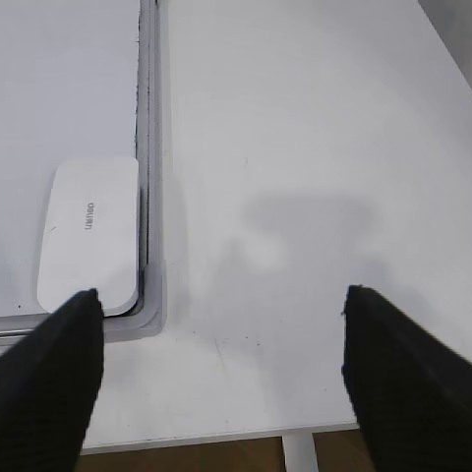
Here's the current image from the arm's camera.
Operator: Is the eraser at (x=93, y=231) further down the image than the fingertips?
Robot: Nope.
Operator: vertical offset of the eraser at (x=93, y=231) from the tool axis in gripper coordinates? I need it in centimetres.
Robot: Down: 6.7cm.
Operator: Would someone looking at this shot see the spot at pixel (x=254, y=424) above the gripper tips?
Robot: Nope.
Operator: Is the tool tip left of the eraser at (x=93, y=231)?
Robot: Nope.
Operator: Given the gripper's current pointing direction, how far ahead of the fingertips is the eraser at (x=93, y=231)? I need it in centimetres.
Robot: 19.0cm.
